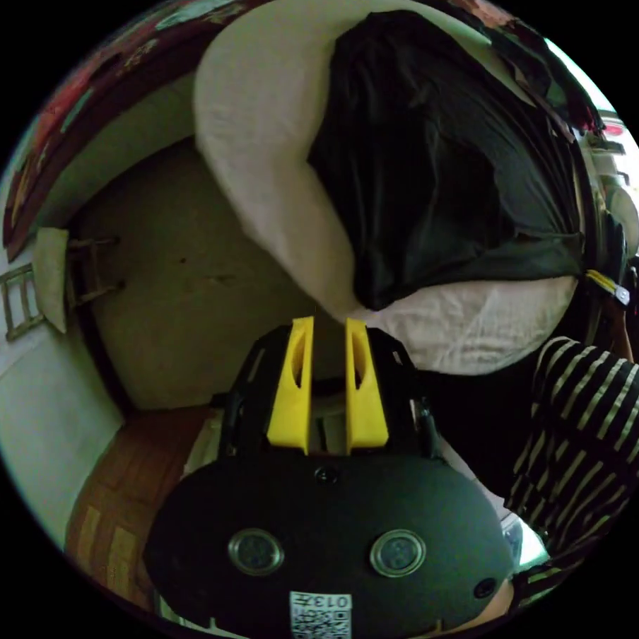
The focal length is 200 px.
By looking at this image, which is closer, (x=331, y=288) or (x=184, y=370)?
(x=331, y=288)

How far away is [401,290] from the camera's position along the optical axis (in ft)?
0.674

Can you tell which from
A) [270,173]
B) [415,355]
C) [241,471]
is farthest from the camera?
[415,355]

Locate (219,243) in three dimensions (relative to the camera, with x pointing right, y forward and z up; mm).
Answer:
(-490, 866, 369)

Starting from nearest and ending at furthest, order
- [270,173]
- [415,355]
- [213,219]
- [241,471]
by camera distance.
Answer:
[241,471], [270,173], [415,355], [213,219]

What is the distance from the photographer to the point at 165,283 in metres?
0.885

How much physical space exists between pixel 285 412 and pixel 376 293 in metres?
0.161

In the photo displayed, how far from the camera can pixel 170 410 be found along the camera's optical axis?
1.163 m

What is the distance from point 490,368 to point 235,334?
42.49 inches

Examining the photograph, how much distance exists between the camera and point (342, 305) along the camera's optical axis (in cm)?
21.3

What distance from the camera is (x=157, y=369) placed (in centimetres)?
103.7

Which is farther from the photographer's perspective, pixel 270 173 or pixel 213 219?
pixel 213 219

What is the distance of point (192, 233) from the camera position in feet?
2.716

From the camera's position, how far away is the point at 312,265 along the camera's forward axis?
19.6cm

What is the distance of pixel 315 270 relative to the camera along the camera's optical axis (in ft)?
0.648

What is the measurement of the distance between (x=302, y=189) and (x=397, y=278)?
0.133 meters

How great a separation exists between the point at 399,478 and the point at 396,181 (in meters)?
0.234

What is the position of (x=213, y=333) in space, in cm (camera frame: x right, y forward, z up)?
(-58.4, 101.4, -7.4)

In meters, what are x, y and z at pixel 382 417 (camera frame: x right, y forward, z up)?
(0.022, 0.065, -0.036)

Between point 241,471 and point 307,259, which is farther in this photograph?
point 307,259

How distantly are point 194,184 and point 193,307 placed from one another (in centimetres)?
63.0

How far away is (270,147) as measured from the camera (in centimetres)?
15.2

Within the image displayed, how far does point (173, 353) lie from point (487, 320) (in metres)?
1.402
